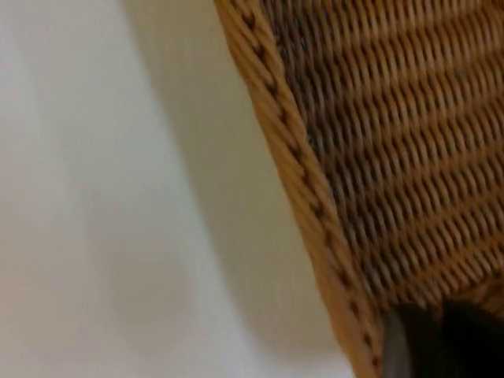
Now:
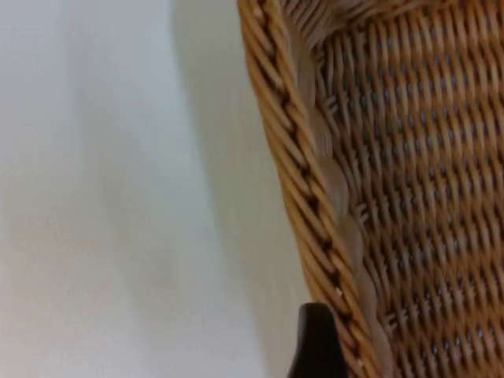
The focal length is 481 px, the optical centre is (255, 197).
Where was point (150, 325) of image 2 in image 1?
[75, 176]
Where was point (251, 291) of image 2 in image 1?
[175, 140]
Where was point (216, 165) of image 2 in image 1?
[130, 20]
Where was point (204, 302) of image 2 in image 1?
[129, 152]
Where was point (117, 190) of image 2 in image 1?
[28, 44]
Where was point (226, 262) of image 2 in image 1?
[148, 114]
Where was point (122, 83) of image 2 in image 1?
out of view
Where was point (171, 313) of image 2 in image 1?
[96, 164]
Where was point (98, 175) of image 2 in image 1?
[5, 29]
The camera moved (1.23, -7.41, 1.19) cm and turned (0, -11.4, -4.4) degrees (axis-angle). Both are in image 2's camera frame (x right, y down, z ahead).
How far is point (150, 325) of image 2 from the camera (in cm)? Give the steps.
Match in image 1: (75, 176)
Lens distortion: small
With the camera's turn undone = (75, 176) rotated by (0, 11.4, 4.4) degrees = (180, 168)
Disparity in y = 168 - 325 = -157 px
Pixels from centre = 168 - 197 = -29 px
Depth = (focal length * move down - pixels from centre * move ahead) / disparity = (481 * (-7.41) - (-29) * 1.19) / (-157) = (-3564.21 - (-34.51)) / (-157) = -3529.7 / (-157) = 22.5 cm
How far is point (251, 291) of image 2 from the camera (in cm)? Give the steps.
Match in image 1: (175, 140)
Lens distortion: small
With the camera's turn undone = (175, 140) rotated by (0, 11.4, 4.4) degrees = (276, 138)
Disparity in y = 138 - 291 = -153 px
Pixels from centre = 138 - 197 = -59 px
Depth = (focal length * move down - pixels from centre * move ahead) / disparity = (481 * (-7.41) - (-59) * 1.19) / (-153) = (-3564.21 - (-70.21)) / (-153) = -3494 / (-153) = 22.8 cm
